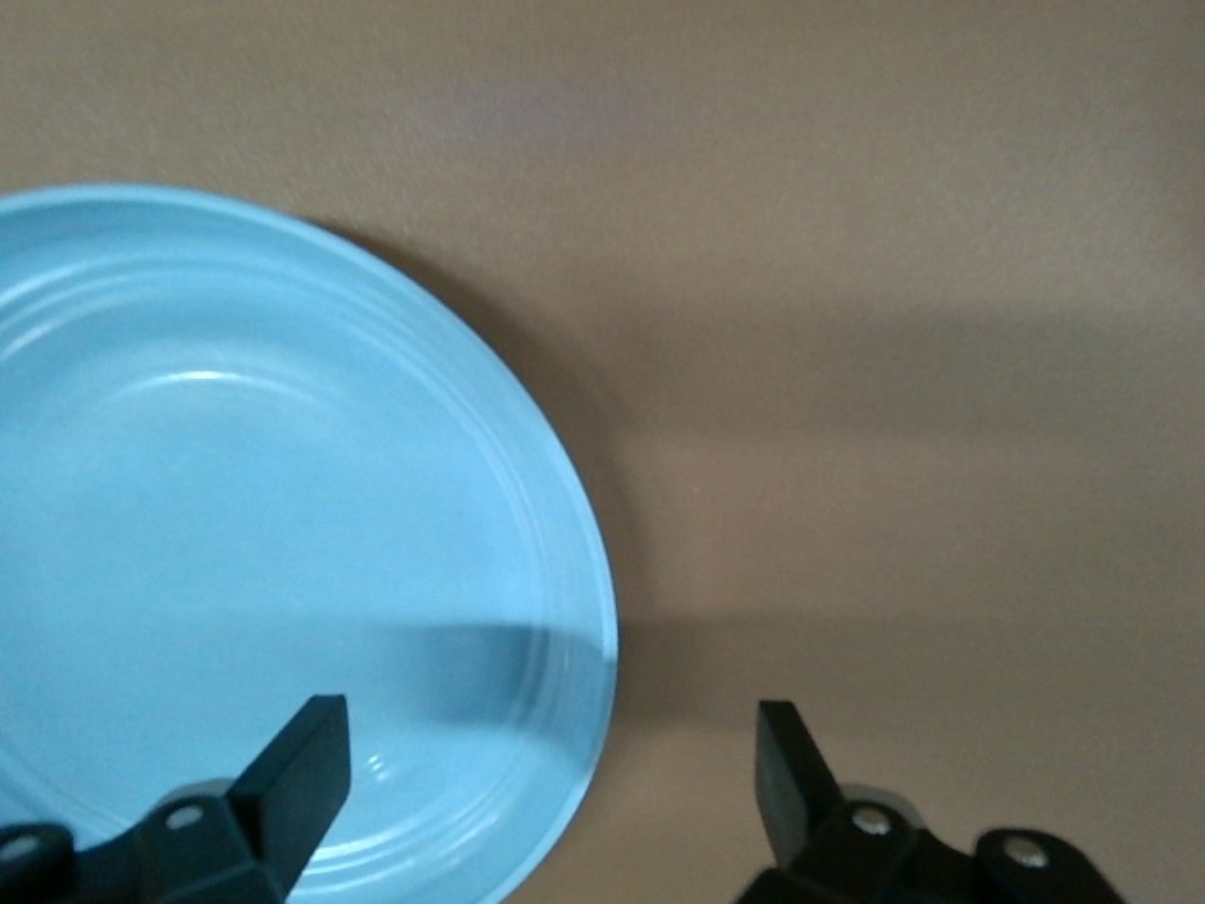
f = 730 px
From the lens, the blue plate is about 17.4 centimetres away.
